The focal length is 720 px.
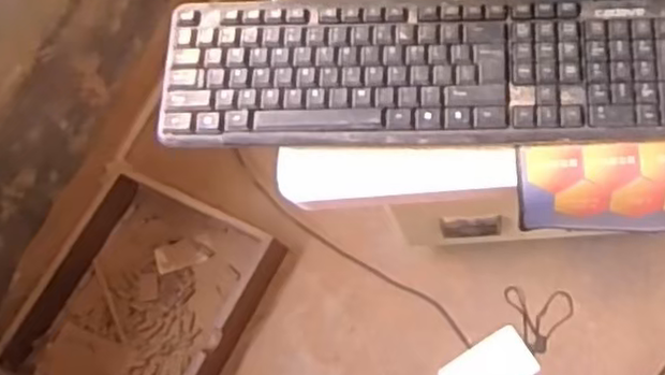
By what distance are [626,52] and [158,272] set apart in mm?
1380

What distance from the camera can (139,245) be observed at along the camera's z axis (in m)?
1.79

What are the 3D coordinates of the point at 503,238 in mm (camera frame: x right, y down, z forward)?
(386, 113, 1551)

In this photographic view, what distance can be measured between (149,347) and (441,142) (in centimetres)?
128.5

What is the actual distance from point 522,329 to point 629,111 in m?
1.03

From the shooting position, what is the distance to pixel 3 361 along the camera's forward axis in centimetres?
173.0

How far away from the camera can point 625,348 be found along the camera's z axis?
140.6 cm

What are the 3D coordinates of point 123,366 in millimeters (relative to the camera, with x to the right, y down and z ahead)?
(-433, 390, 1699)

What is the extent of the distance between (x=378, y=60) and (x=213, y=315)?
1.18 metres

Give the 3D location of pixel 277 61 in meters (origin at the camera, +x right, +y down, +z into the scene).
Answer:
(-0.041, -0.107, 0.627)

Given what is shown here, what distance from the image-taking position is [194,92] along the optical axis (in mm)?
638

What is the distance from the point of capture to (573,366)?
4.722 ft

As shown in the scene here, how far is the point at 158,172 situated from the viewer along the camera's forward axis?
70.76 inches

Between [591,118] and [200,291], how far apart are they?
1290 mm

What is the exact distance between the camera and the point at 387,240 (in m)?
1.65

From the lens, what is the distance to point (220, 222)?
67.48 inches

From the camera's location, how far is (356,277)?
1643mm

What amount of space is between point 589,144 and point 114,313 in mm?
1407
